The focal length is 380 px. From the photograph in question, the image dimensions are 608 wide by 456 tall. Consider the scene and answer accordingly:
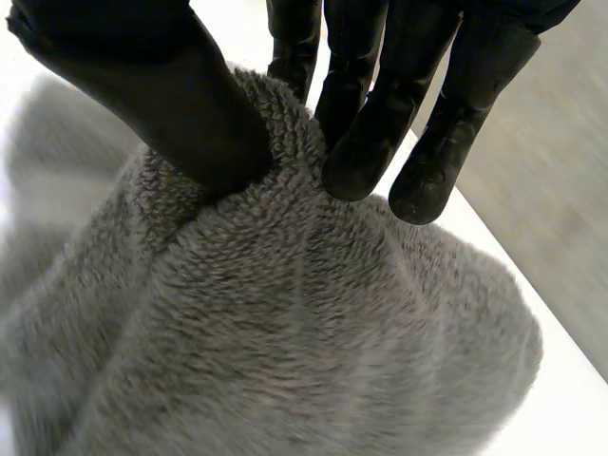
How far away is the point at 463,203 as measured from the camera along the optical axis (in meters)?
0.68

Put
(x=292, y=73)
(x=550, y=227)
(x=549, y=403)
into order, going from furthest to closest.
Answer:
(x=550, y=227) → (x=549, y=403) → (x=292, y=73)

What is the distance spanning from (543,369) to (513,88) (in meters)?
0.47

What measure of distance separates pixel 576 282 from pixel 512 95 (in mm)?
334

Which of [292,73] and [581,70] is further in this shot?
[581,70]

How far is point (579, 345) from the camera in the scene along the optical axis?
1.838 feet

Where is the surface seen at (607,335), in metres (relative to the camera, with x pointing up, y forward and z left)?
(-0.161, 0.539, -0.446)

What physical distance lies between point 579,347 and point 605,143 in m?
0.31

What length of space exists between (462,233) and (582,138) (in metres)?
0.23

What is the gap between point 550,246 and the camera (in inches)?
23.62

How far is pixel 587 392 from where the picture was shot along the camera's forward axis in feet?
1.61

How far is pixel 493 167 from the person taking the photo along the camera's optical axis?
2.212 ft

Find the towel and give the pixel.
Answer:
(286,314)

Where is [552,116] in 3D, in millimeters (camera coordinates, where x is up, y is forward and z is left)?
(178, 609, -414)

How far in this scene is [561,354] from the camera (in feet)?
1.70

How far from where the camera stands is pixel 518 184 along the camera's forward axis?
64.2cm

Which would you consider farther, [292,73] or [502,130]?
[502,130]

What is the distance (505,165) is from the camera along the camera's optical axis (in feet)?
2.16
